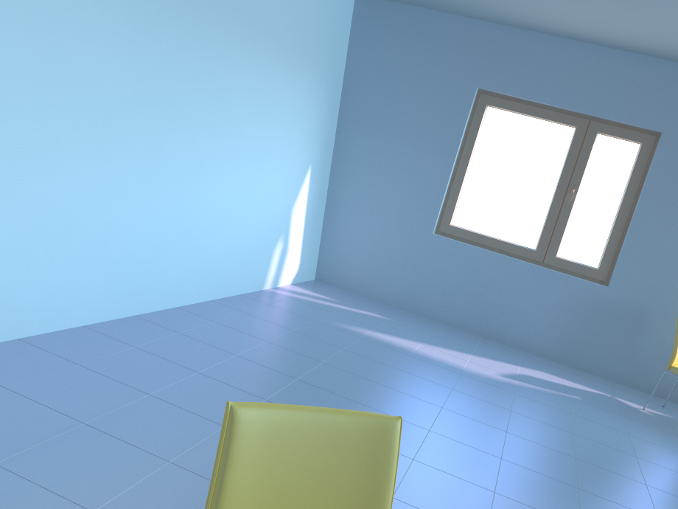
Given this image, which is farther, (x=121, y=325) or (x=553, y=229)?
(x=553, y=229)

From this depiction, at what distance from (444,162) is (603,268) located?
61.1 inches

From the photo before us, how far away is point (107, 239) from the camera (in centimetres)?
320

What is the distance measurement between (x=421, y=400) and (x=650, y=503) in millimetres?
1183

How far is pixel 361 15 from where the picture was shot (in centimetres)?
567

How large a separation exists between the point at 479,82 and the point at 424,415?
315 cm

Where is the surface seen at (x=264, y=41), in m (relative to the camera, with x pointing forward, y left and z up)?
(4.21, 0.47, 1.36)

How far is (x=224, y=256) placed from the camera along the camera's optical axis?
4.29 metres

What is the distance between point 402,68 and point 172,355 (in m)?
3.46

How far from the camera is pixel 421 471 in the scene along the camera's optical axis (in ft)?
8.71

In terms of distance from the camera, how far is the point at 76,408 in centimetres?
240

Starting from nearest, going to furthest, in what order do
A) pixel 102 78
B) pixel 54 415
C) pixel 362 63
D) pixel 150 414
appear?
1. pixel 54 415
2. pixel 150 414
3. pixel 102 78
4. pixel 362 63

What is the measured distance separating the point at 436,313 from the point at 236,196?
7.33 feet

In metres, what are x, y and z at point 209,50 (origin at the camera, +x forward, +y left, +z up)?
(3.61, 0.71, 1.12)

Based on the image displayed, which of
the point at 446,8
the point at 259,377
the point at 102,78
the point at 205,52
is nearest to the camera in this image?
the point at 102,78

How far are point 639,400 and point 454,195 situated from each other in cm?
216

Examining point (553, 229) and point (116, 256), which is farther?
point (553, 229)

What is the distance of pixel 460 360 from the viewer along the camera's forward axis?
4560 millimetres

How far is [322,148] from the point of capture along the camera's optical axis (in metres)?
5.55

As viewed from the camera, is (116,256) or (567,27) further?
(567,27)

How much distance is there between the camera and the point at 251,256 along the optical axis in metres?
4.65

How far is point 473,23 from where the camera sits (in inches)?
212

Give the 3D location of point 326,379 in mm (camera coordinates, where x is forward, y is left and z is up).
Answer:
(3425, 64, -656)
